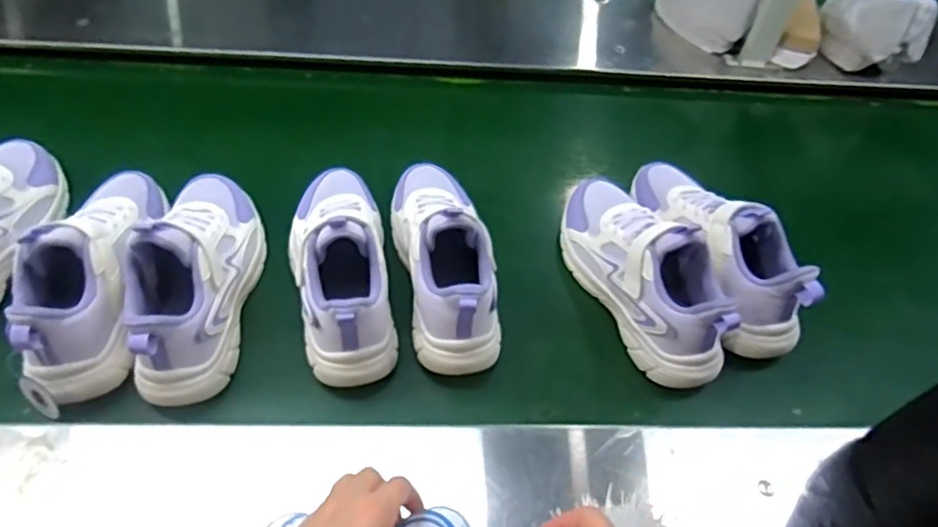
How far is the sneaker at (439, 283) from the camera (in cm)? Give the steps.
Opposite edges: (427, 163), (468, 374)
True size parallel to the image plane ≈ 22.1 cm
Apparent size = √((468 - 427)² + (374 - 163)²) = 215 px
Focal length ≈ 620 px
Distance = focal length · true size / apparent size = 620 · 22.1 / 215 = 63.7 cm
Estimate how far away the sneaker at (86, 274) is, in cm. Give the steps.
Opposite edges: (114, 175), (58, 405)
True size parallel to the image plane ≈ 22.1 cm
Apparent size = √((114 - 58)² + (405 - 175)²) = 237 px
Distance = focal length · true size / apparent size = 620 · 22.1 / 237 = 57.8 cm
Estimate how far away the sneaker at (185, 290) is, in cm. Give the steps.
Opposite edges: (218, 174), (155, 405)
True size parallel to the image plane ≈ 22.9 cm
Apparent size = √((218 - 155)² + (405 - 174)²) = 239 px
Distance = focal length · true size / apparent size = 620 · 22.9 / 239 = 59.4 cm
